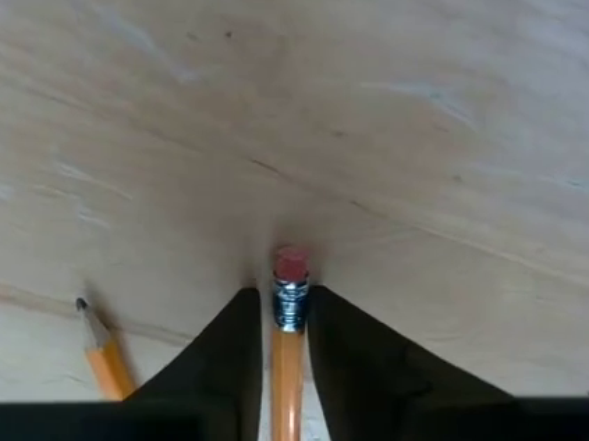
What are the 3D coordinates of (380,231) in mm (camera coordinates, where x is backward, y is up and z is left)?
(-102, -2, -18)

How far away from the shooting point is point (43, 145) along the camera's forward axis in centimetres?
8.2

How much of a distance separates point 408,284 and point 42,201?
3.31 inches

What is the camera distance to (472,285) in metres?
0.12

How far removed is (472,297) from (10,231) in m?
0.11

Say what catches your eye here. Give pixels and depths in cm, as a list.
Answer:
- metal ferrule (288,308): 10.7 cm
- pink eraser (291,262): 10.2 cm

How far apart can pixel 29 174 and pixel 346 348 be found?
0.226 feet

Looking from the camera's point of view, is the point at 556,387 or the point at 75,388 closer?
the point at 75,388

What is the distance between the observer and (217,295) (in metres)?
0.10

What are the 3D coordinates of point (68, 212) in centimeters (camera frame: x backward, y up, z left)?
(-8.9, 0.2, 4.7)

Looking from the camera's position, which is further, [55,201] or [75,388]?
[75,388]

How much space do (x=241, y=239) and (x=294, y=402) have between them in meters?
0.05

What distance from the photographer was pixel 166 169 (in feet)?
0.29

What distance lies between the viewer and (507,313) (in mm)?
122

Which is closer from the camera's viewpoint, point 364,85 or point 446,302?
point 364,85

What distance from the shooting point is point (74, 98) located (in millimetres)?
78

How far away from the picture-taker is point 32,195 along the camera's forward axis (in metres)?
0.09

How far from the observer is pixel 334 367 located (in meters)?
0.08
